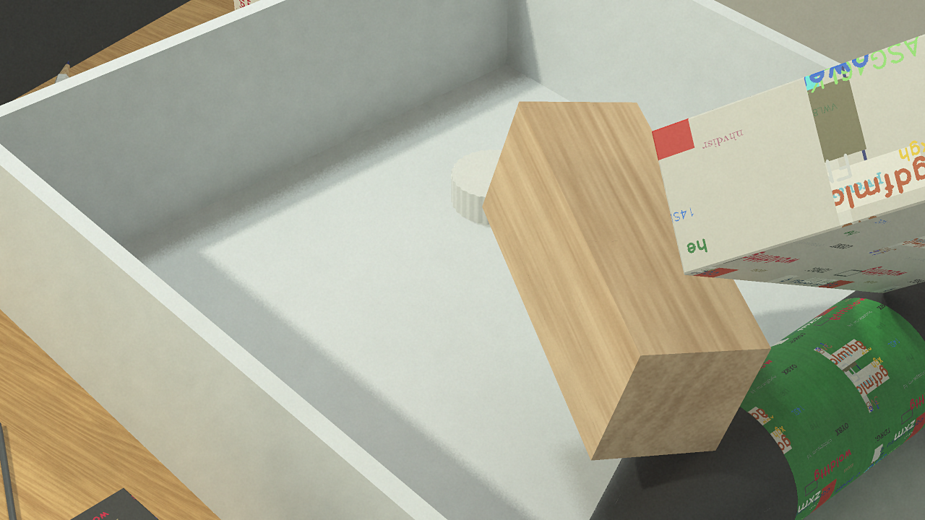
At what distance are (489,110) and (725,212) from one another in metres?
0.471

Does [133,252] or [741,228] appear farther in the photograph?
[133,252]

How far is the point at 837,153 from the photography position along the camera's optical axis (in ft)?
2.114

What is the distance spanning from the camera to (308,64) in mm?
1043

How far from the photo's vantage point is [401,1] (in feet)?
3.517

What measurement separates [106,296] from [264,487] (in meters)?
0.130

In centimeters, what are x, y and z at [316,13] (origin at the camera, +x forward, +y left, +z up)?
(102.7, 8.7, 14.8)

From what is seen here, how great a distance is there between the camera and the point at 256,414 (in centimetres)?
75.6

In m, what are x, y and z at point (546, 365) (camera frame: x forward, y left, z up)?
(0.928, -0.046, -0.057)

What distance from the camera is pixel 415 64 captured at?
1.109 meters

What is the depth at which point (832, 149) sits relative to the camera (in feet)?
2.118

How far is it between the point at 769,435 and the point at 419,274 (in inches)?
10.82

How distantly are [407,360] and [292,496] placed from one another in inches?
7.12

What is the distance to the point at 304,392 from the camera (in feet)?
2.987

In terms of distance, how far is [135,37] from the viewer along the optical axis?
120.3 cm

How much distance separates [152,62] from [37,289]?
5.74 inches

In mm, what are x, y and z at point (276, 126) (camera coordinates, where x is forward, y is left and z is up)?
(1049, 114, 82)

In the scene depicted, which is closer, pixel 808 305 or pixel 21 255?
pixel 21 255

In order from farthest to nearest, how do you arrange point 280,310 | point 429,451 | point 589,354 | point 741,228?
1. point 280,310
2. point 429,451
3. point 589,354
4. point 741,228

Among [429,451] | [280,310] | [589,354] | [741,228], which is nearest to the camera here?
[741,228]

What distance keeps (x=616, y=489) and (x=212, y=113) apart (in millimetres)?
371

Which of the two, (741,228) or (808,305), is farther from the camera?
(808,305)

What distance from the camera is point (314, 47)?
3.410ft
